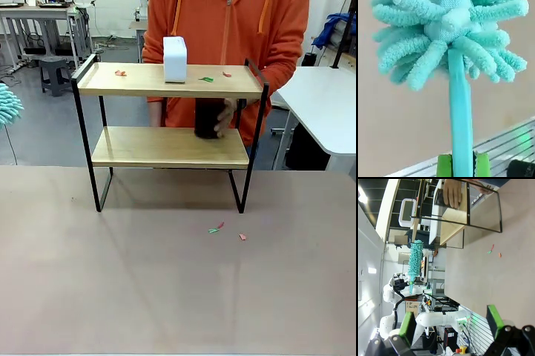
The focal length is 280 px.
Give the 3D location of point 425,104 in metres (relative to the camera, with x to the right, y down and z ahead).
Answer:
(-0.039, 0.029, 0.514)

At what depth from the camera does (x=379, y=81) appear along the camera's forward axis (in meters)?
0.46

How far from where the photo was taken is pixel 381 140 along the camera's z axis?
0.46 meters

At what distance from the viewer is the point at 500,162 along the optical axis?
2.873 feet

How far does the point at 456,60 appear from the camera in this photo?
0.396 ft

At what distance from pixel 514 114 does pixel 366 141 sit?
0.38 m

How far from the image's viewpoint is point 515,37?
2.249ft

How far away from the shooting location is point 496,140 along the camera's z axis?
0.86 m

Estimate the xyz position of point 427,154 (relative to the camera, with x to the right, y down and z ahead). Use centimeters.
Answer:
(-3.6, 12.4, 51.6)

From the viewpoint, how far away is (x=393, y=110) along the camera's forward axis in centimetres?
47.2

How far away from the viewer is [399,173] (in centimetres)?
64.0

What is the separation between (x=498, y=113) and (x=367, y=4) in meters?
0.38

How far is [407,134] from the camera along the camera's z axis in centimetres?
49.0

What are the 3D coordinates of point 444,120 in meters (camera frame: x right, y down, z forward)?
(-0.004, 0.062, 0.542)

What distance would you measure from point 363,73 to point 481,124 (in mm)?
286
